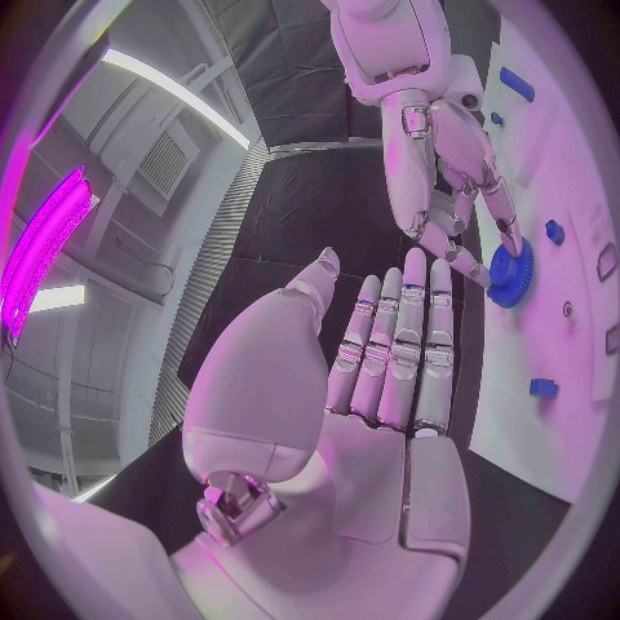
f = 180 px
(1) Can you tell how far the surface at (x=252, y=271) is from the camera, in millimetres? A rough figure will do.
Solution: 938 millimeters
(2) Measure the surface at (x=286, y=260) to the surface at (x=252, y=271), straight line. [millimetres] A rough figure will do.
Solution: 211 millimeters
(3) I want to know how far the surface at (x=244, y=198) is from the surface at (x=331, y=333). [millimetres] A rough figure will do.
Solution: 1124 millimeters
